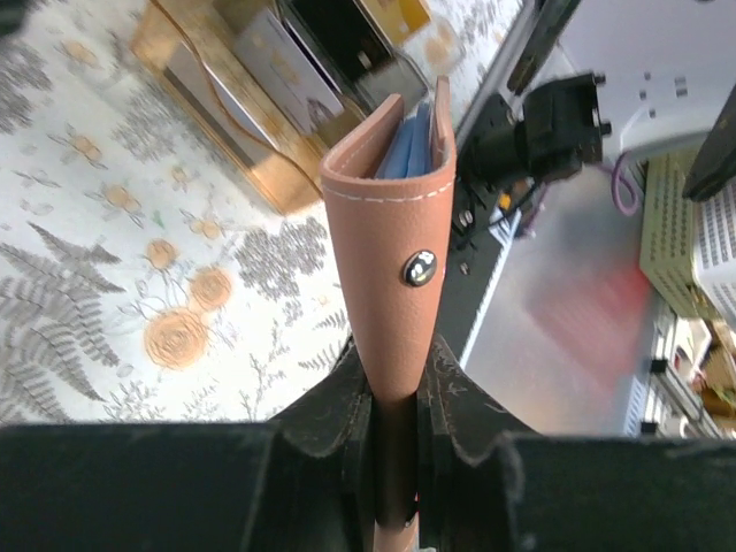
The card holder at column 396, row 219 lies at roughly 78 mm from the camera.
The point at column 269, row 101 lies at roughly 404 mm from the camera.
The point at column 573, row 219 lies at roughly 671 mm from the camera.
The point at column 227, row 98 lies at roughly 326 mm from the camera.
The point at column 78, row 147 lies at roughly 319 mm from the camera.
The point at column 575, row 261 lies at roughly 657 mm from the camera.
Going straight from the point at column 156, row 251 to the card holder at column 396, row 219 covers 296 mm.
